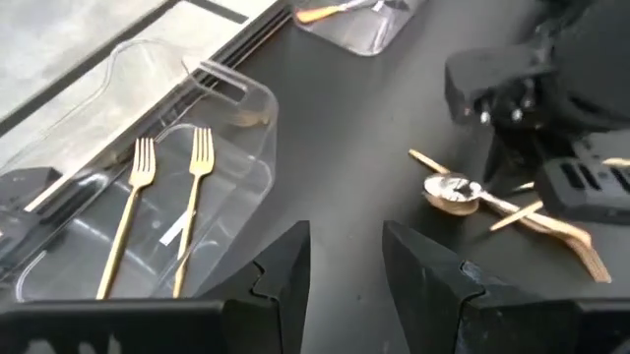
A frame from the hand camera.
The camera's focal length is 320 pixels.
Depth-wise, along the approach, the copper fork at <143, 170> lies in front of the fingers by 8.7 in.
The left/right gap between the gripper fingers and the copper fork at <143, 170> measures 7.7 in left.
